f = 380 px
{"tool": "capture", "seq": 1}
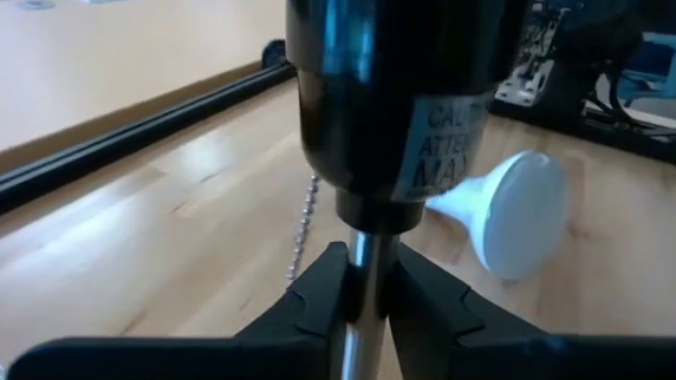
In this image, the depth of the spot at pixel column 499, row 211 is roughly 0.249 m.
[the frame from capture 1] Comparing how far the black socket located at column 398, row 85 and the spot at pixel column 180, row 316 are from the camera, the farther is the spot at pixel column 180, row 316.
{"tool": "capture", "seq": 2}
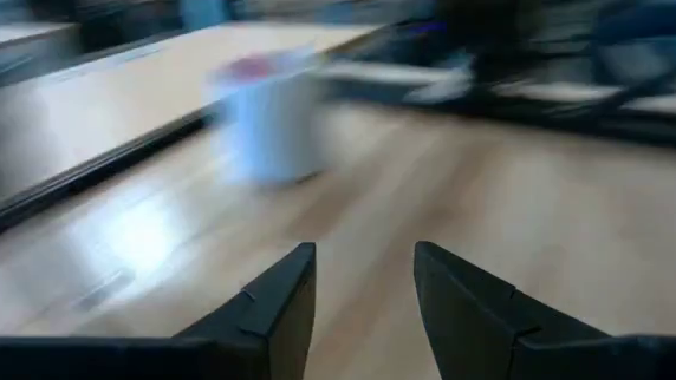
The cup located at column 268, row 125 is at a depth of 0.389 m.
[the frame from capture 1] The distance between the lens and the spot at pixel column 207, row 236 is 0.289 m.
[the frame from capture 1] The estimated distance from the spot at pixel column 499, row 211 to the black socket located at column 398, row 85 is 0.212 m.
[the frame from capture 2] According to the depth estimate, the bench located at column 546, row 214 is 0.360 m from the camera.
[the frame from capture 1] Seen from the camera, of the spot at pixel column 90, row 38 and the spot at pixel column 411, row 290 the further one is the spot at pixel column 90, row 38.
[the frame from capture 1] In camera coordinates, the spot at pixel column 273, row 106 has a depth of 0.479 m.
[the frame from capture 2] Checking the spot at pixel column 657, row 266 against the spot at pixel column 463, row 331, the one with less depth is the spot at pixel column 463, row 331.
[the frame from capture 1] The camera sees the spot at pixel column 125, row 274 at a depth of 0.254 m.
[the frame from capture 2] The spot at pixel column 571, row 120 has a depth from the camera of 0.477 m.
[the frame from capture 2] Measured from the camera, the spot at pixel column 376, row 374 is 0.243 m away.
